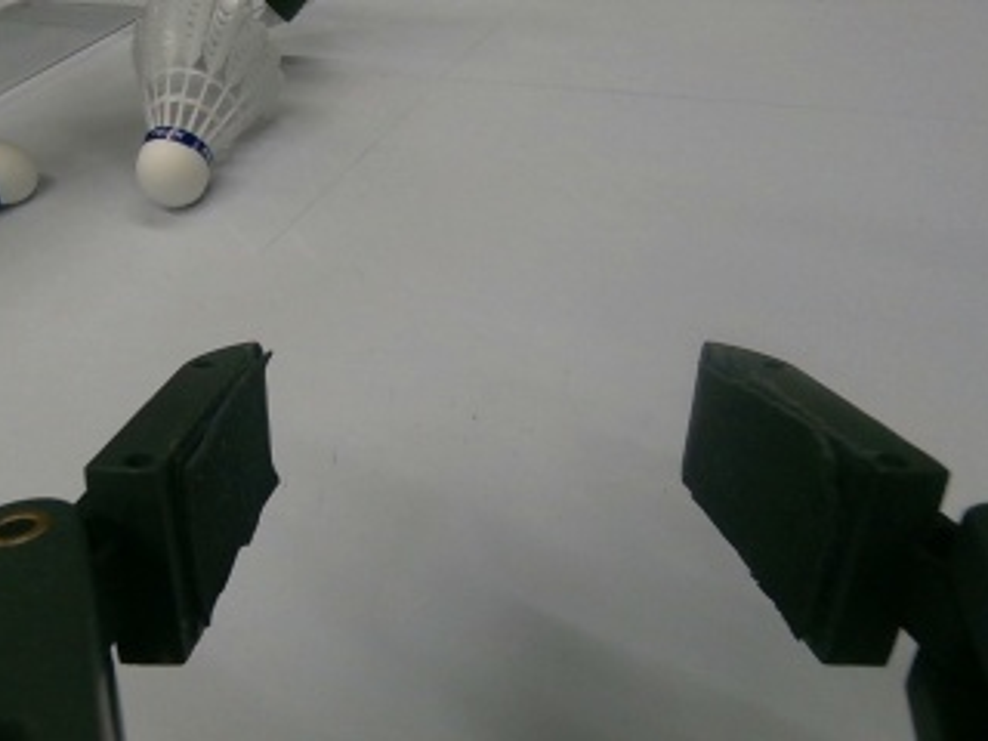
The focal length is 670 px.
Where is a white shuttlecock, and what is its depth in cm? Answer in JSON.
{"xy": [205, 54], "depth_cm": 25.3}
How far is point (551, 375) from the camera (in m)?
0.17
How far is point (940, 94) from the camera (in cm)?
23.7
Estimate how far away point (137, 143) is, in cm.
30.0
